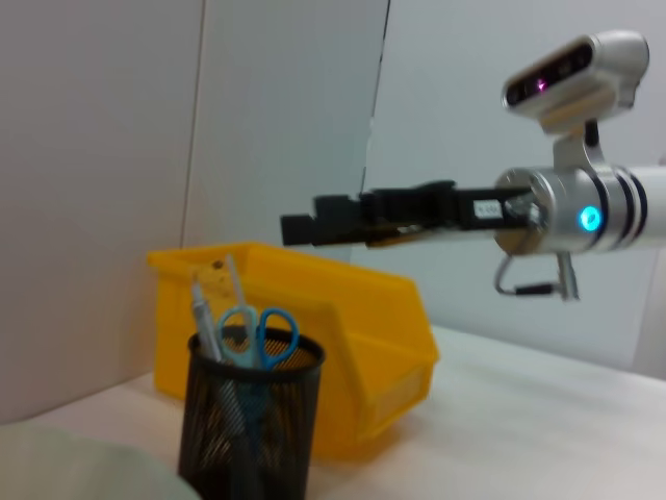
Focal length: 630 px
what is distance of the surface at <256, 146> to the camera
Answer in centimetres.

67.5

